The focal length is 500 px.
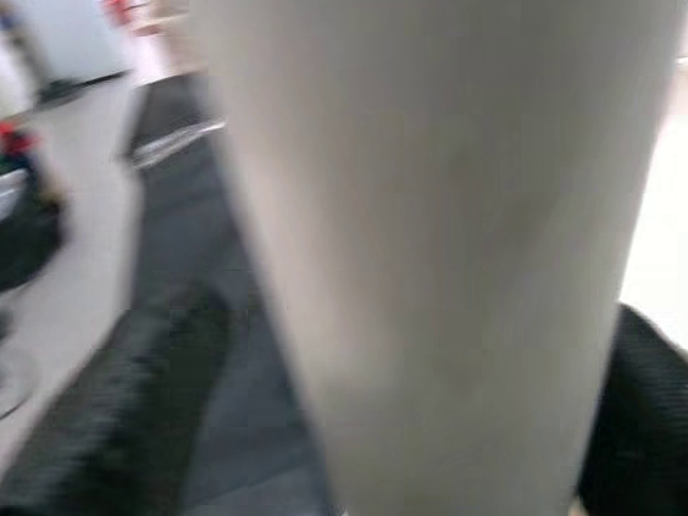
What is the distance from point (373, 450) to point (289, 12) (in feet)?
0.183

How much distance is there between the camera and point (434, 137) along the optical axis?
1.66 inches

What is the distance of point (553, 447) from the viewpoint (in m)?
0.065

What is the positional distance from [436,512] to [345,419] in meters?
0.020

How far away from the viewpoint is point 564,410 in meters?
0.062

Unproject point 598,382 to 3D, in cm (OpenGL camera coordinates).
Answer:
(3.3, -1.6, -6.5)

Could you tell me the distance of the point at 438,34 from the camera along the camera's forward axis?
3.8cm

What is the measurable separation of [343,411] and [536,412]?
0.024 m

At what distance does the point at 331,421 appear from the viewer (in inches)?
2.82

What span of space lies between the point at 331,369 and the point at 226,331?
0.136ft

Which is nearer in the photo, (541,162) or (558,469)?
(541,162)

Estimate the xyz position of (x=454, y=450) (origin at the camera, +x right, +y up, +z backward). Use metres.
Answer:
(0.014, -0.024, -0.063)

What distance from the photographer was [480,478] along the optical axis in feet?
0.215

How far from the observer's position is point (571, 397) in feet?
0.202

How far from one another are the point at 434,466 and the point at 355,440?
0.037ft

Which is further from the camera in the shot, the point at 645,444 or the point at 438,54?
the point at 645,444

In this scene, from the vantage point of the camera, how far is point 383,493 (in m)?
0.074

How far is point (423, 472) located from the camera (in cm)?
6.7

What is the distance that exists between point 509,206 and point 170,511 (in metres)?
0.061

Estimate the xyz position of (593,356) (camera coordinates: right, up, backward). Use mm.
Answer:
(30, -12, -60)

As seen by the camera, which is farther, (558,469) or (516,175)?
(558,469)
